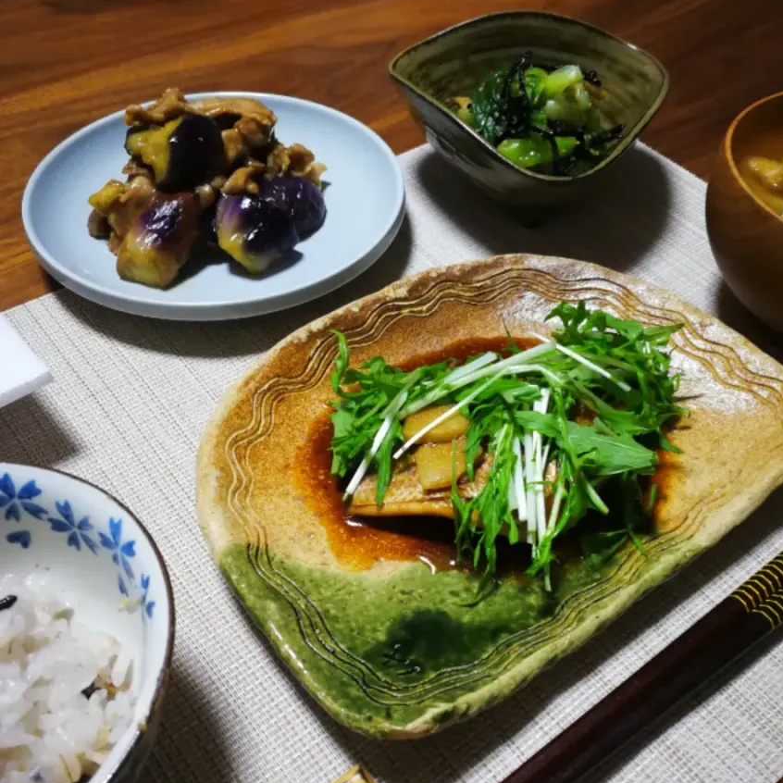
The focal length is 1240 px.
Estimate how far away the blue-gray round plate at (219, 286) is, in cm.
54.4
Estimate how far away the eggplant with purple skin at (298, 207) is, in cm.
53.6
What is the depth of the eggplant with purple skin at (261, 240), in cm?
51.5
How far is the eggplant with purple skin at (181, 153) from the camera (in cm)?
52.2
